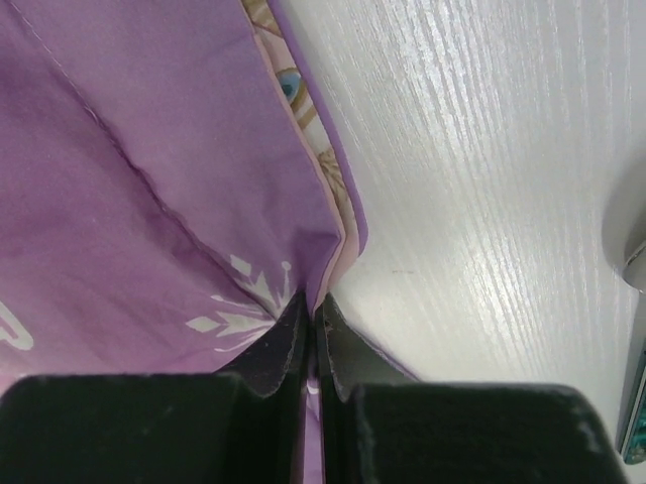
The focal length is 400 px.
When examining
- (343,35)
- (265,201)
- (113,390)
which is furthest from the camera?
(265,201)

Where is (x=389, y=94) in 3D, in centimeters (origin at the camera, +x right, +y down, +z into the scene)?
(1.8, -4.0, 10.5)

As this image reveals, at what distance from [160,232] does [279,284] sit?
0.139 ft

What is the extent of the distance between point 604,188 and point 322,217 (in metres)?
0.091

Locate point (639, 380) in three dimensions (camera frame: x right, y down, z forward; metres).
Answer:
(0.150, 0.064, 0.186)

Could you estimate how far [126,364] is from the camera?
0.504 ft

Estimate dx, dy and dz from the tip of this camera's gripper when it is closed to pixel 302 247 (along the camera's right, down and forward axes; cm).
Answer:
(-0.3, -1.9, -2.1)

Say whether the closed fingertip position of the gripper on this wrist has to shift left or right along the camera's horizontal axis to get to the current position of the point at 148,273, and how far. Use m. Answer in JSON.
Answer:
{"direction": "left", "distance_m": 0.053}

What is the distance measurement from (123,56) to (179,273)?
0.214 ft

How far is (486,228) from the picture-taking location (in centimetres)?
13.3

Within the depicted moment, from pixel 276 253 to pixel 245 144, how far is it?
37mm

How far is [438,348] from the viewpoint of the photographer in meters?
0.169

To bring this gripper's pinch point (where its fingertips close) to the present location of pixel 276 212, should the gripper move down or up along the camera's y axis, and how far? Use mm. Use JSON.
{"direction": "up", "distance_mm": 30}

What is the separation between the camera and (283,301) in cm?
14.3

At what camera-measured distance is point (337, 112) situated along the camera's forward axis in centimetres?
10.7

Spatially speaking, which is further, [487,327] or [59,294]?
[487,327]

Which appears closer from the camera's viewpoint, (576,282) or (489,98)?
(489,98)

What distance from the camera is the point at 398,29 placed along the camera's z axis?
0.313 feet

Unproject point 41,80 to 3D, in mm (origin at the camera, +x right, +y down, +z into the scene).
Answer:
(-70, -41, 98)

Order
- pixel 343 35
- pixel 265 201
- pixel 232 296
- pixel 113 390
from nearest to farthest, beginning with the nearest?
1. pixel 113 390
2. pixel 343 35
3. pixel 265 201
4. pixel 232 296

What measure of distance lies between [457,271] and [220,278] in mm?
85

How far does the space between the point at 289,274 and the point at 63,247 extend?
0.071m

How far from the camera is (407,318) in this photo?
156 millimetres

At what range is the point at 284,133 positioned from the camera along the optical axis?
10.8cm

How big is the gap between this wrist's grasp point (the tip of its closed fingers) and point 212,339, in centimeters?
4.1

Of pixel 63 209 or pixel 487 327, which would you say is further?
pixel 487 327

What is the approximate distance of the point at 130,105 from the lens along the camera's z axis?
103 millimetres
